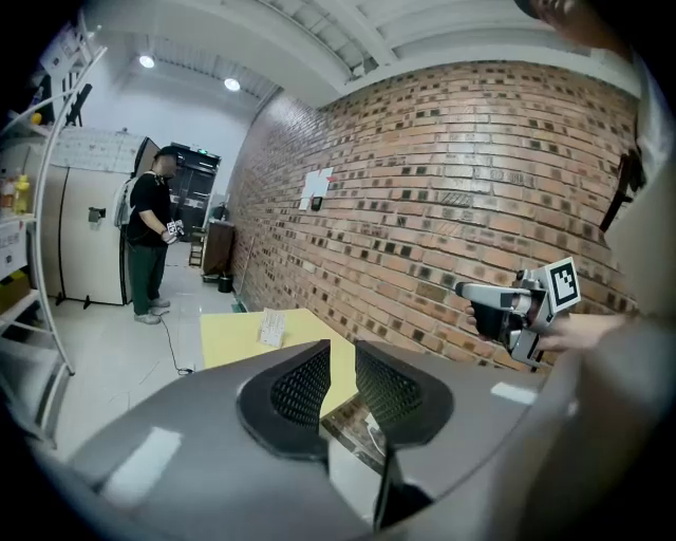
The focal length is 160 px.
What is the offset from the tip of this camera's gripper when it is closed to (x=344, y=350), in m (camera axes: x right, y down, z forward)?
(0.014, 0.340, 0.582)

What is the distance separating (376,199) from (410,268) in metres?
0.379

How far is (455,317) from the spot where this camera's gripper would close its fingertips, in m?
0.568

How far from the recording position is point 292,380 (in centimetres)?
7.0

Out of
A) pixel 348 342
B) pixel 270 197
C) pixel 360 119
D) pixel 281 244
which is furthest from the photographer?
pixel 270 197

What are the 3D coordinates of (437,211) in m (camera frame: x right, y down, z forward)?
(0.383, -0.213, 0.552)

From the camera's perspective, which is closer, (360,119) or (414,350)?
(414,350)

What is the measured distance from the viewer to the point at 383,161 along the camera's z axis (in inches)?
28.44

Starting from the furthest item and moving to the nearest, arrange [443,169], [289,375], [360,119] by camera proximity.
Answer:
[360,119], [443,169], [289,375]

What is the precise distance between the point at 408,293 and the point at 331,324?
472 millimetres

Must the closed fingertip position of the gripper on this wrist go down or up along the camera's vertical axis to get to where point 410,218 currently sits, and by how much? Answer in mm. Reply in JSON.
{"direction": "up", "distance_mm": 255}

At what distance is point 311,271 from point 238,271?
1.787m

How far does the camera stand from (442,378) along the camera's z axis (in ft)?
0.188

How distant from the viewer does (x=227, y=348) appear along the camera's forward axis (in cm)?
46.7

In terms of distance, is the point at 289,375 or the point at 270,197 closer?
the point at 289,375

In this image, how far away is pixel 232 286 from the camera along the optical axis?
235.6 centimetres

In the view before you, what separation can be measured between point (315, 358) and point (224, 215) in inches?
164.81

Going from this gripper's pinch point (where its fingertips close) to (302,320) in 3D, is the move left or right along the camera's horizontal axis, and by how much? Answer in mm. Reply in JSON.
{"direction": "left", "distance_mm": 217}

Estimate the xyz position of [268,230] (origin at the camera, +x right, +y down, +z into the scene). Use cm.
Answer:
(-72.8, -35.9, 152.8)

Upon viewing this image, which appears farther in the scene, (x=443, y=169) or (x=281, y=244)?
(x=281, y=244)

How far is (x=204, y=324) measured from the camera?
1.700ft

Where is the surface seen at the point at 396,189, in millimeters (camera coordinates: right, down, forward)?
(260, -353, 673)

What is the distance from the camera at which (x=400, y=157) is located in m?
0.661

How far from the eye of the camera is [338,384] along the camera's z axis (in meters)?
0.480

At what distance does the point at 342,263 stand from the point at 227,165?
5.867m

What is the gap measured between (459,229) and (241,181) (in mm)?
3974

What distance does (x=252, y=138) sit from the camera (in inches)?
124.58
